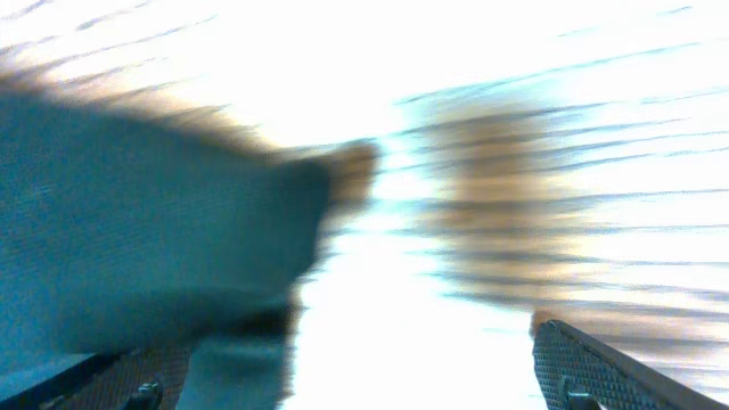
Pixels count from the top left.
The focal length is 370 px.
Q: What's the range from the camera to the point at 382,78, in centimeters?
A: around 9 centimeters
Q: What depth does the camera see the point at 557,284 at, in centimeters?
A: around 10 centimeters
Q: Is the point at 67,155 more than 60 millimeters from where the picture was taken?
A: yes
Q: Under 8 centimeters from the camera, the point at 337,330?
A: no
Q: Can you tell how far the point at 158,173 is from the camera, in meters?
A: around 0.11 meters
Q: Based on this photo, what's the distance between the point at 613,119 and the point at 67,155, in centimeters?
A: around 15 centimeters
